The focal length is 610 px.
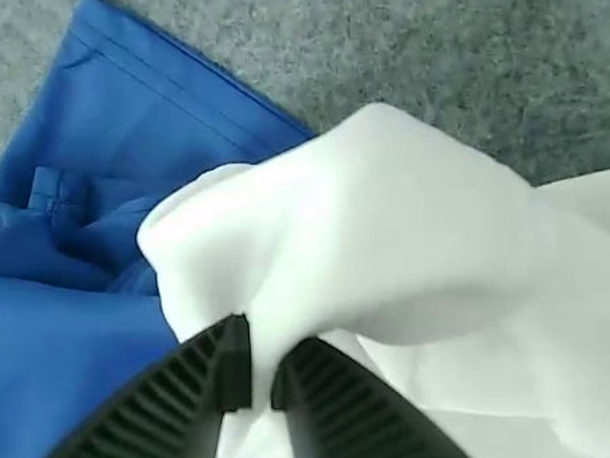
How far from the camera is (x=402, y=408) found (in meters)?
0.098

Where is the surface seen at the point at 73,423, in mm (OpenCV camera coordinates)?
(-62, 52, 163)

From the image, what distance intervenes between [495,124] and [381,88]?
0.040m

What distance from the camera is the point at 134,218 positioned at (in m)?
0.187

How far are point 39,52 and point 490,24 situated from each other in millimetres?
175

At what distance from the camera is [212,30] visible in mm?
228

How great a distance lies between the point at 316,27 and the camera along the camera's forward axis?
21.8cm

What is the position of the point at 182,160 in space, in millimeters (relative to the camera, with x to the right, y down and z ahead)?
(-45, -26, 225)

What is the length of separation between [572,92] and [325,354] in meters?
0.132

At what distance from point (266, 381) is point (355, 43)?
0.135 metres

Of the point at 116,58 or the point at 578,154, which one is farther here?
the point at 116,58

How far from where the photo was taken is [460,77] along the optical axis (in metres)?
0.206

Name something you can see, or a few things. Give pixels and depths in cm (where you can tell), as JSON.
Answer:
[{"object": "white shirt", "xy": [401, 216]}, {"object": "blue shirt", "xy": [24, 297], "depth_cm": 16.0}]

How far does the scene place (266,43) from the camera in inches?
8.76

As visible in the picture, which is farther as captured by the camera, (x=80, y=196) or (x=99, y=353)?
(x=80, y=196)

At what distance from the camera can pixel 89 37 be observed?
0.232 metres

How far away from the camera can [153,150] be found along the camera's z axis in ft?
0.749

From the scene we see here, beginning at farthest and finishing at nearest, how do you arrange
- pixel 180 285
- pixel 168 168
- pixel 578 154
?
1. pixel 168 168
2. pixel 578 154
3. pixel 180 285
